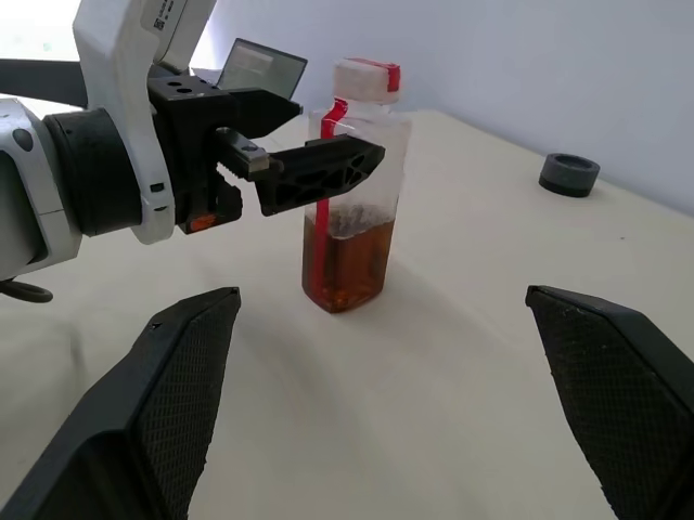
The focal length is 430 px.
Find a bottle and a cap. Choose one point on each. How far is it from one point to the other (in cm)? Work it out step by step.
Bottle: pixel (348, 228), depth ≈ 26.6 cm
Cap: pixel (362, 80), depth ≈ 22.1 cm
Difference across the image ≈ 7.4 cm
Depth difference = 26.6 − 22.1 = 4.5 cm
Total distance = √(difference across the image² + depth difference²) = √(7.4² + 4.5²) = 8.7 cm
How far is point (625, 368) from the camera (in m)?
0.07
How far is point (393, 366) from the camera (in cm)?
26.0
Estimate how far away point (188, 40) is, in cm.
16.9
